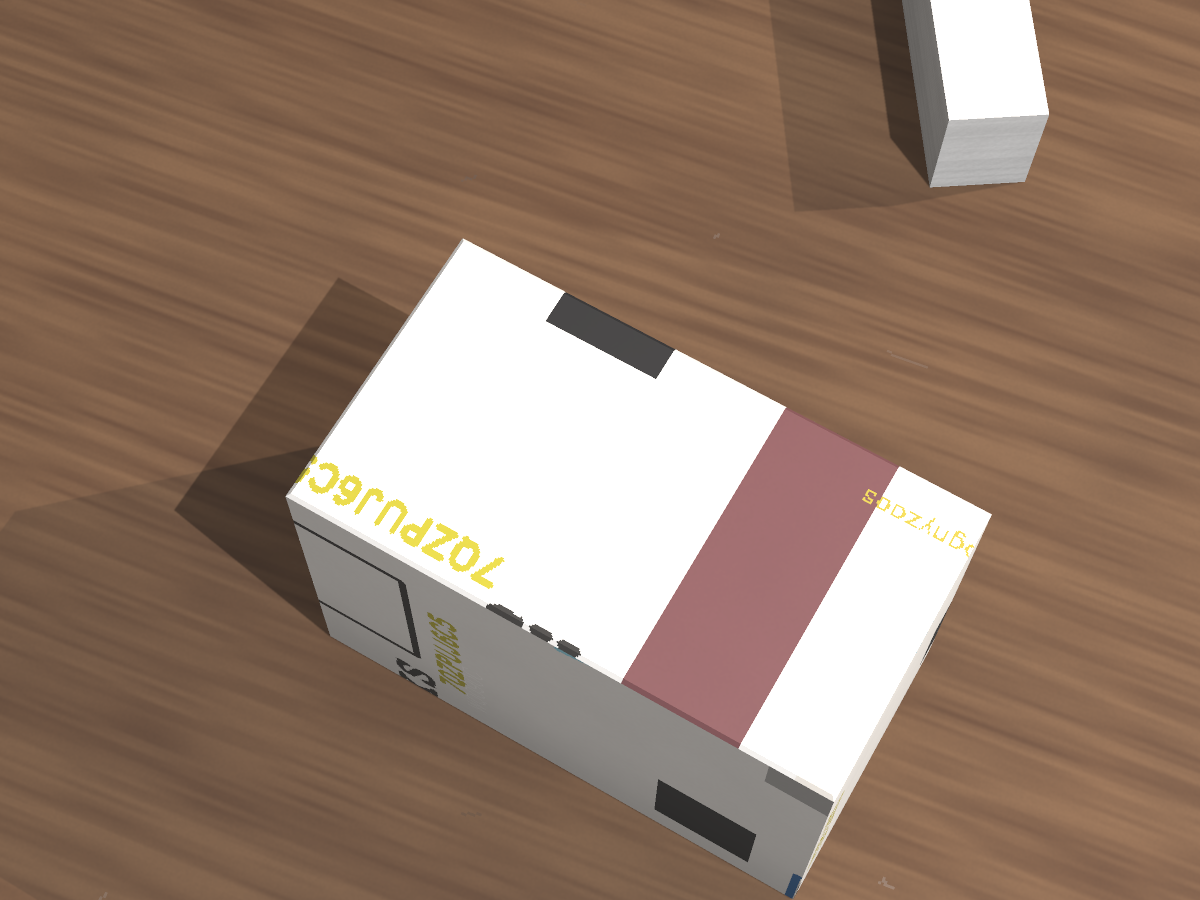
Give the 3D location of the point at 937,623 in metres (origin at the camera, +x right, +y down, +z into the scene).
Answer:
(0.067, 0.034, 0.442)

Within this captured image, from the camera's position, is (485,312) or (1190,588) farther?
(1190,588)

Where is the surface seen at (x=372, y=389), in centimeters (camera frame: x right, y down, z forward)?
(-4.3, -1.1, 42.3)

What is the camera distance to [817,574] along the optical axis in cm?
40.9

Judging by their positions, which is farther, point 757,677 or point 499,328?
point 499,328

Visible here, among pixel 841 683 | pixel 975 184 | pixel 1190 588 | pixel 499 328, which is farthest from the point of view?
pixel 975 184

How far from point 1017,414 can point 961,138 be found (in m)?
0.065

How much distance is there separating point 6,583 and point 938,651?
0.676ft

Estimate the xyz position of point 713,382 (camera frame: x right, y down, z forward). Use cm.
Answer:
(2.2, -1.3, 42.4)

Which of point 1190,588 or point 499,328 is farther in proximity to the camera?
point 1190,588

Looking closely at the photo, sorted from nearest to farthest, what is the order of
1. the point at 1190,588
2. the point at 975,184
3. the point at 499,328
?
1. the point at 499,328
2. the point at 1190,588
3. the point at 975,184

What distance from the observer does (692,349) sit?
20.45 inches

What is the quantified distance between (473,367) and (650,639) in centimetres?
6.3

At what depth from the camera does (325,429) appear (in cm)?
51.1

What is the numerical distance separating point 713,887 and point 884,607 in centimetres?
9.4

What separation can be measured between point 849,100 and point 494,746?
0.599 feet

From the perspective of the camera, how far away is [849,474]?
0.417m

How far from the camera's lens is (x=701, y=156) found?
0.540m

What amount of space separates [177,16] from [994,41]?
20.0cm

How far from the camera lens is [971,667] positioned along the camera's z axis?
490 mm

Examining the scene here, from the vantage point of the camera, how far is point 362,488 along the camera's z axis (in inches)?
16.34

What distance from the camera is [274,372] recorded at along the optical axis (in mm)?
516

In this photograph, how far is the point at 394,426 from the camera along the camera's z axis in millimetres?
420
